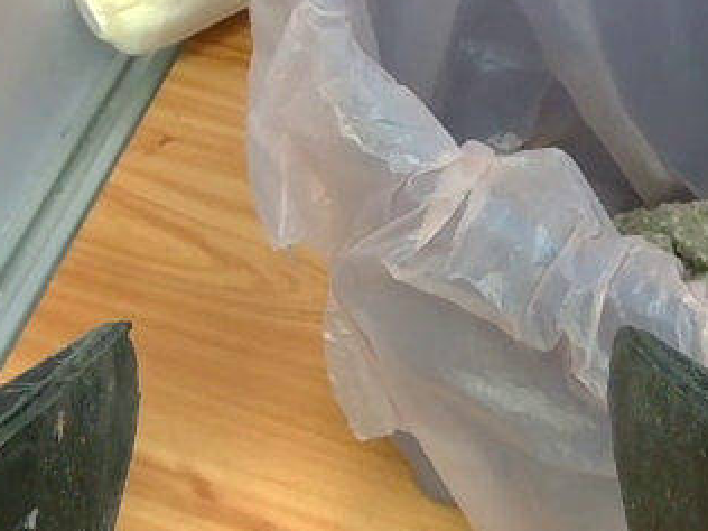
The camera sees the point at (590, 92) at a depth of 0.405 metres.
The point at (144, 57) and the point at (258, 433) sit about 0.242 metres from each other.
Out of the point at (144, 57) and the point at (227, 476), closest to the camera is the point at (227, 476).
Weighing the point at (664, 321) against the point at (258, 433) for camera distance, the nearer is the point at (664, 321).
